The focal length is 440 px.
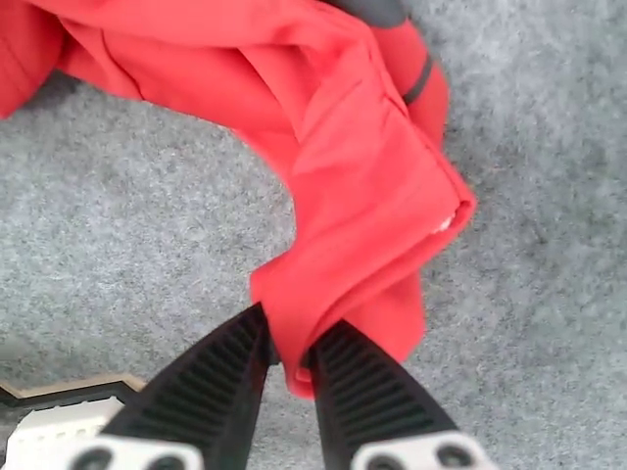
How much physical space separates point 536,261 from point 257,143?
145mm

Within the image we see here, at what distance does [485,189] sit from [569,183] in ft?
0.126

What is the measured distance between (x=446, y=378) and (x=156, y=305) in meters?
0.157

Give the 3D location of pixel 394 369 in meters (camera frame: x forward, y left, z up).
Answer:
(0.101, -0.016, -0.031)

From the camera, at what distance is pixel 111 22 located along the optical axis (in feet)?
0.484

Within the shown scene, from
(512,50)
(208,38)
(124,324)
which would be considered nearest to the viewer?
(208,38)

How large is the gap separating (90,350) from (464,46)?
22.7 centimetres

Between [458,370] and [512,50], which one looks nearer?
[512,50]

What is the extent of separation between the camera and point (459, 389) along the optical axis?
0.801 ft

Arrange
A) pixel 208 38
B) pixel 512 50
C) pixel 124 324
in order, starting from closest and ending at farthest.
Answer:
1. pixel 208 38
2. pixel 512 50
3. pixel 124 324

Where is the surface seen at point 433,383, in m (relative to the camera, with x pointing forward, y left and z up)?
(0.242, -0.060, -0.081)

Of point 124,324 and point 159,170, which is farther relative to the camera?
point 124,324

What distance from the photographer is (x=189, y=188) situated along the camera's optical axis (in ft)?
0.646

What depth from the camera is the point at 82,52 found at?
0.164 metres

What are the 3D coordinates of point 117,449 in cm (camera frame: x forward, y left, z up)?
(7.1, 3.3, -3.5)

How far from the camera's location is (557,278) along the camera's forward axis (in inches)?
8.66

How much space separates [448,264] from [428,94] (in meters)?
0.085

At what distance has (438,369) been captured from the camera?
9.40 inches

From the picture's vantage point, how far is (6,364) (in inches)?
9.01

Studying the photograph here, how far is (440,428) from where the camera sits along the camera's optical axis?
83mm

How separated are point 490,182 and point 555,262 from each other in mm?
56

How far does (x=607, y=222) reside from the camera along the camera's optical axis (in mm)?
210

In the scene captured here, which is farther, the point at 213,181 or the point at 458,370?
the point at 458,370
